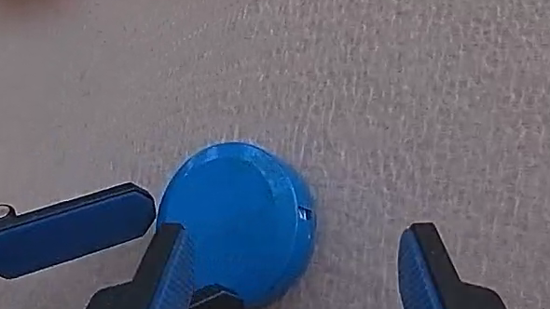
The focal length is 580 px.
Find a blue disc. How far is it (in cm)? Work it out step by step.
Location: (246, 215)
Opposite edges: (203, 149), (283, 294)
Size in pixels = √((283 − 203)² + (294 − 149)²) = 166 px
Actual size ≈ 4.9 cm
Depth = focal length × actual size ÷ size in pixels = 580 × 4.9 ÷ 166 = 17.1 cm
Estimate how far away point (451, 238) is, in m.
0.144
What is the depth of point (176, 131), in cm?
20.0
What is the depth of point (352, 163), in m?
0.165
